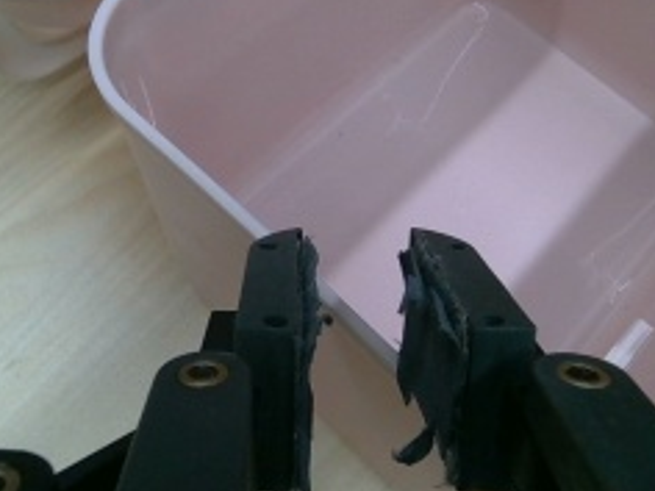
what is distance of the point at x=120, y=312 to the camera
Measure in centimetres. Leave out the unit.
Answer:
22.8
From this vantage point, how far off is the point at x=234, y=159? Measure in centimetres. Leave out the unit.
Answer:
23.8
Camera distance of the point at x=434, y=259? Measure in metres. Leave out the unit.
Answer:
0.095
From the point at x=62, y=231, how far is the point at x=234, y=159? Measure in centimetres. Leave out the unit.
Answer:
7.5
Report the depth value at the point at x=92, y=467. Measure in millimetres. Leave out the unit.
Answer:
65
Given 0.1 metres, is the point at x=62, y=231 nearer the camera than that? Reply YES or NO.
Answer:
NO.
